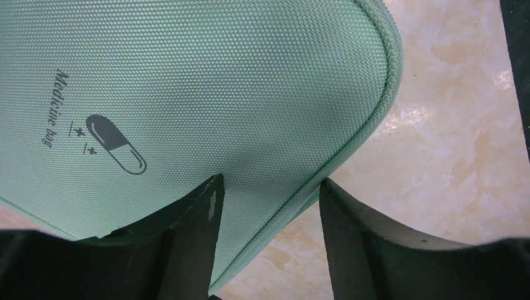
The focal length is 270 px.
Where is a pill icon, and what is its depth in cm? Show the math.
Pixel: (104, 130)
Edge pixels: (90, 115), (141, 173)
Apparent span = √((141 - 90)² + (173 - 115)²) = 77 px
Actual span ≈ 4.1 cm
Distance = focal length · actual span / apparent span = 270 · 4.1 / 77 = 14.4 cm
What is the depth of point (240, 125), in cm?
13.3
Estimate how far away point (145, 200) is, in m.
0.170
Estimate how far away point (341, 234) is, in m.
0.100
